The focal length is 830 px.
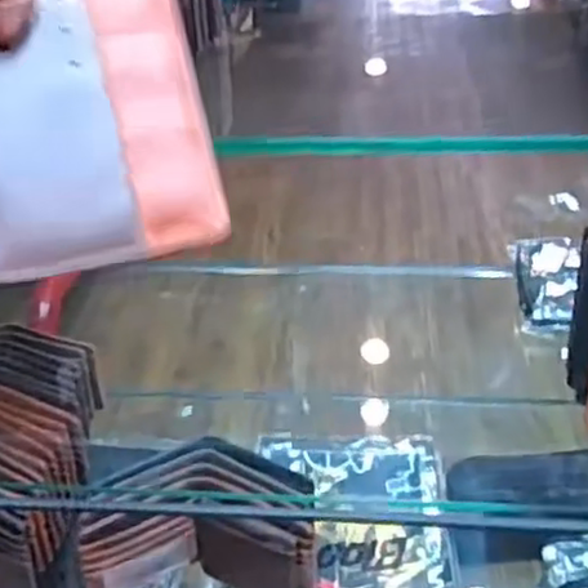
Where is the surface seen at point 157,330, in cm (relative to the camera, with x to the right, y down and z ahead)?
(-37.7, 10.2, 230.9)

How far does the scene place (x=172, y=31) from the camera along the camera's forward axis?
31.2 cm

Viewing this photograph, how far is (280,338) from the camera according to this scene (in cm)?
234.4

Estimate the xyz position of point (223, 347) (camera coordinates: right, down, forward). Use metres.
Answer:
(-0.195, 0.148, 2.313)

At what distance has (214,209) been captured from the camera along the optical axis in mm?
309

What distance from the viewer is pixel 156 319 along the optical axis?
7.623 feet

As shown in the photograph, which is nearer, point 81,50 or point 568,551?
point 81,50

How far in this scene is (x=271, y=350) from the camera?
2.320m

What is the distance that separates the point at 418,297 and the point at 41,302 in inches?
39.51

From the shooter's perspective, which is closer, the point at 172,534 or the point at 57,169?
the point at 57,169

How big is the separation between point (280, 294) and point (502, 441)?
808mm

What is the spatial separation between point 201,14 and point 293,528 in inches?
16.58

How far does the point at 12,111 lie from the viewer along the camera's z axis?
0.285m

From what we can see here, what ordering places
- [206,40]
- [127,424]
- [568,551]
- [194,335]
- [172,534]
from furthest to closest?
[194,335] → [127,424] → [568,551] → [172,534] → [206,40]

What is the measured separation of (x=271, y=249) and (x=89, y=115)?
2.441 m

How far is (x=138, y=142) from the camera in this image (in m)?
0.300

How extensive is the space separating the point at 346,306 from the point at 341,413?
20.97 inches

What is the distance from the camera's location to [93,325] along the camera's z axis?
2.246 m

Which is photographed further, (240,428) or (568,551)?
(240,428)

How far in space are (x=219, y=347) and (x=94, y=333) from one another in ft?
1.121

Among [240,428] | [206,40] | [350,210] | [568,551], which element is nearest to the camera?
[206,40]

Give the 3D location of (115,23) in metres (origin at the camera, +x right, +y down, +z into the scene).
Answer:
(-0.066, -0.100, 0.304)

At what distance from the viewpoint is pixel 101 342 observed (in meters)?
2.239
